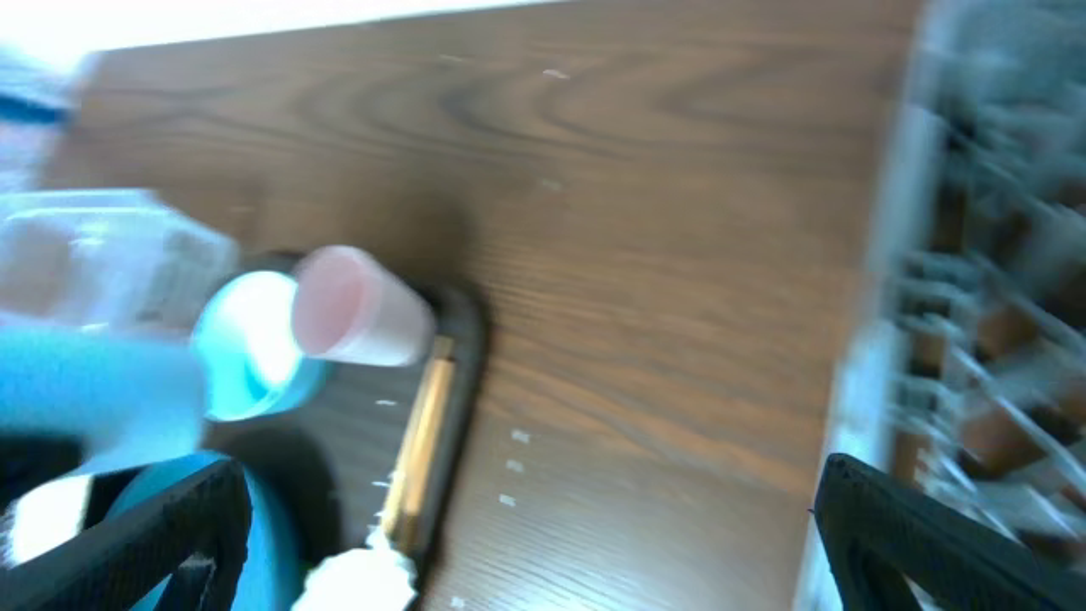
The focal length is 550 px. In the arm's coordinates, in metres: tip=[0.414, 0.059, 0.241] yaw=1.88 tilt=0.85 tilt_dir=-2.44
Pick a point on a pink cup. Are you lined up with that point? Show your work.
Pink cup: at (360, 316)
Going straight down, the gripper lands at: (717, 501)
Offset right in the picture ≈ -0.206 m
Offset up in the picture ≈ 0.114 m
Picture right, in the arm's axes = (cos(yaw), sin(yaw)) = (cos(1.88), sin(1.88)) = (-0.304, 0.953)
Picture up, in the arm's axes = (-sin(yaw), cos(yaw)) = (-0.953, -0.304)
Move = offset right × picture right + offset up × picture up = -0.206 × (-0.304, 0.953) + 0.114 × (-0.953, -0.304) = (-0.046, -0.231) m
Target = tip + move = (0.414, 0.059) + (-0.046, -0.231) = (0.368, -0.172) m
Length of the move = √((-0.046)² + (-0.231)²) = 0.236 m
Lined up (within 0.02 m)? 0.236 ≥ 0.02, so no
